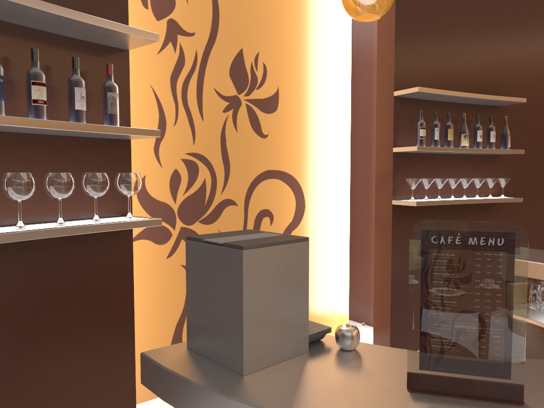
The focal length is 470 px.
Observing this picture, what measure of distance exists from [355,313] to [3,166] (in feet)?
13.3

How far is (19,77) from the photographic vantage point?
1966 mm

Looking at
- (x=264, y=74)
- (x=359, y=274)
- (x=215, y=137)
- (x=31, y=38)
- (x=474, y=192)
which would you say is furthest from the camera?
(x=359, y=274)

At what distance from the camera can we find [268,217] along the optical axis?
398 centimetres

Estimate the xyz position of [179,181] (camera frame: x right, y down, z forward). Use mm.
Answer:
(-675, -165, 3449)

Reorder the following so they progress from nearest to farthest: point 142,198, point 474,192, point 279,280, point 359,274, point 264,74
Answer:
point 279,280
point 142,198
point 264,74
point 474,192
point 359,274

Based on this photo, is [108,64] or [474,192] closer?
[108,64]

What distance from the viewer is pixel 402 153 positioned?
384 centimetres

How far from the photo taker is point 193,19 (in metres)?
3.45

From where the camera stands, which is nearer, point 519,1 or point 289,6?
point 289,6

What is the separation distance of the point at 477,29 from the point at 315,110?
5.20 ft

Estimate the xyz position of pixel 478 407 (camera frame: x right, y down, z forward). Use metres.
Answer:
(0.46, 0.46, 1.06)

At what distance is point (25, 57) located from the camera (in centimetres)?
198

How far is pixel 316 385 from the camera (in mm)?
1164

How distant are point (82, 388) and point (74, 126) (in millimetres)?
1245

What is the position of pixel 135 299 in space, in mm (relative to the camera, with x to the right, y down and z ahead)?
(-952, 667, 3277)

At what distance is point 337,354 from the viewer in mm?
1367

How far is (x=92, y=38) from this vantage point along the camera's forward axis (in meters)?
2.16

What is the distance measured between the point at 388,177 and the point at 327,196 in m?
0.74

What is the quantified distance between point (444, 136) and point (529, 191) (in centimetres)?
126

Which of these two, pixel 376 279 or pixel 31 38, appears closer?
pixel 31 38

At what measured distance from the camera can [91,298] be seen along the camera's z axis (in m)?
2.27

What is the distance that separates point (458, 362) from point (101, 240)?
174cm
